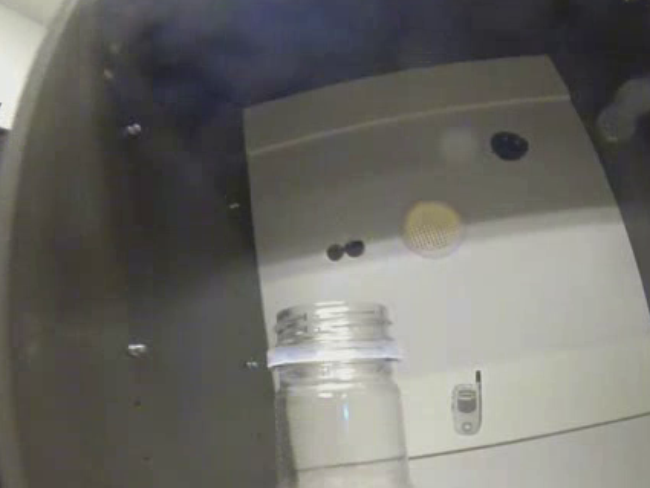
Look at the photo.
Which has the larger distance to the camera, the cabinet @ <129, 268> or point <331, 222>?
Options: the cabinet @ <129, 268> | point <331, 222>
point <331, 222>
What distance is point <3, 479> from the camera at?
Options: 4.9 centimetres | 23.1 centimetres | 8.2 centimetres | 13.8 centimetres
13.8 centimetres
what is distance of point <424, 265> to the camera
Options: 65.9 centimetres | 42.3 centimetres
42.3 centimetres
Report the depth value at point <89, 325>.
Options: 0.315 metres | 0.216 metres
0.216 metres
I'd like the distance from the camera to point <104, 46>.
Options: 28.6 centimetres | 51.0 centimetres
28.6 centimetres
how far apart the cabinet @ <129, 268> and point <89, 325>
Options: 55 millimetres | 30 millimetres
55 millimetres
